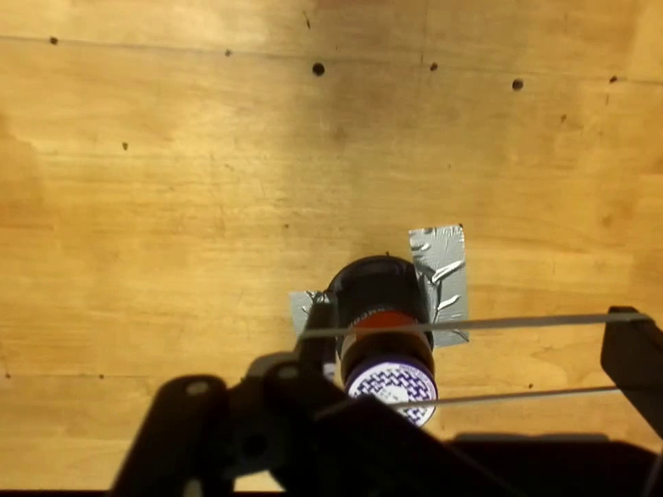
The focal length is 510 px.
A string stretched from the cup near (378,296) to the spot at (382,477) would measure 32 cm.
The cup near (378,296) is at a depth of 40 cm.
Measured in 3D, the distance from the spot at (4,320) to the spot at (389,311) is 36 cm.
